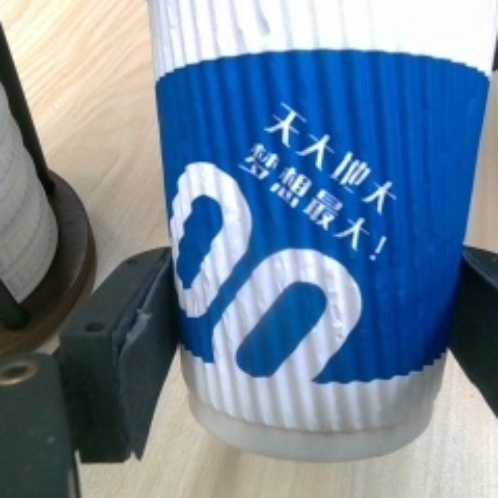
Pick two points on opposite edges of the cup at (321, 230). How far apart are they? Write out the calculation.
Physical size ≈ 4.7 cm
Opposite edges: (171, 230), (463, 230)
Size in pixels = 463 − 171 = 292 px
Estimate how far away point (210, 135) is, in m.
0.062
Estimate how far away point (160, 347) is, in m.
0.080
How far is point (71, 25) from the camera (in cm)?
29.4
